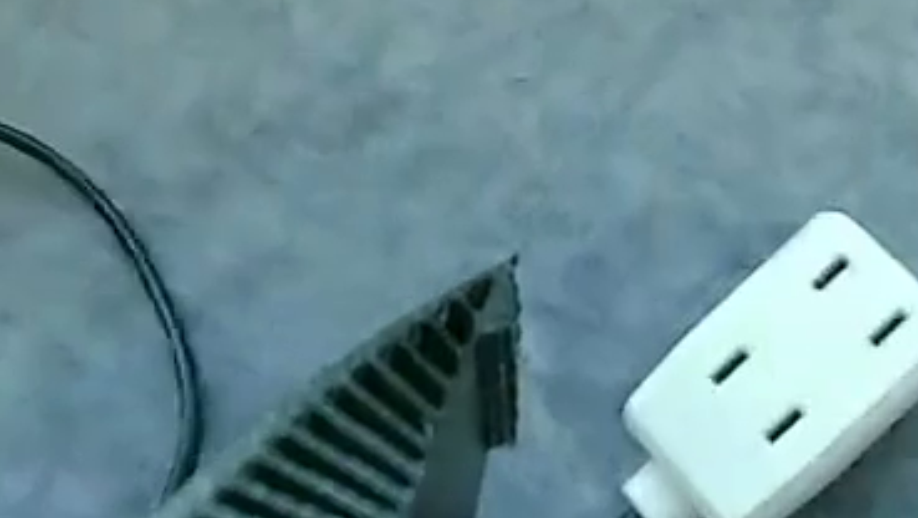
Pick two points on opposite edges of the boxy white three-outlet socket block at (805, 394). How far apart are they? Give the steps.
Physical size ≈ 2.9 cm
Endpoints: (719, 302), (860, 453)
Size in pixels = sqrt((860 - 719)^2 + (453 - 302)^2) = 207 px
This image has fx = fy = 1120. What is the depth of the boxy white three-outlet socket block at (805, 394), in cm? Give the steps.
Depth = focal length * physical size / size in pixels = 1120 * 2.9 / 207 = 15.7 cm
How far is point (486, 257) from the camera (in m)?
0.20
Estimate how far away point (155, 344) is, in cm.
21.2
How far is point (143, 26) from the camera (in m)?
0.24
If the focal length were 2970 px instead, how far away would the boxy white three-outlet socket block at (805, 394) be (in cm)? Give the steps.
Depth = focal length * physical size / size in pixels = 2970 * 2.9 / 207 = 41.6 cm
